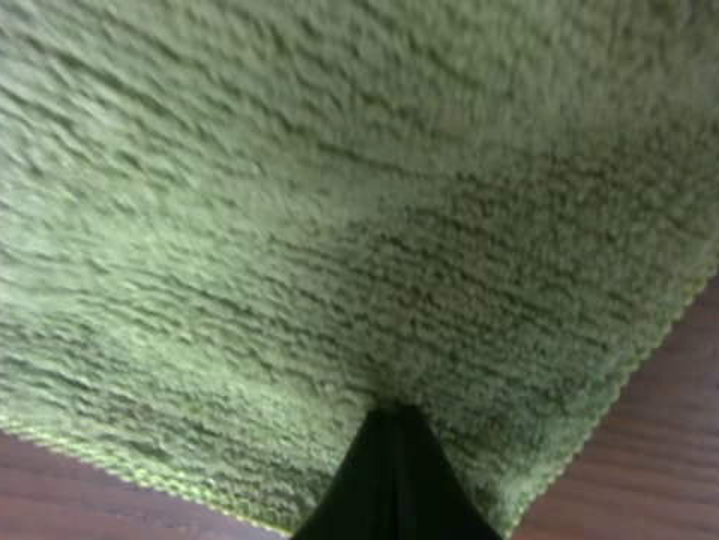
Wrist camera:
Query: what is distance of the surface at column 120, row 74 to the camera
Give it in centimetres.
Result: 6.7 cm
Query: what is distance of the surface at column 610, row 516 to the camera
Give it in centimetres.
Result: 10.1 cm
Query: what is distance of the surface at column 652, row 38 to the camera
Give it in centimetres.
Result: 6.1 cm
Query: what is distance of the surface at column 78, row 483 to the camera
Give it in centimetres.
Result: 11.0 cm
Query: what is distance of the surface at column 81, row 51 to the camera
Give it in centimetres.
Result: 6.7 cm
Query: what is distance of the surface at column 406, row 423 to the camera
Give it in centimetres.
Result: 8.4 cm
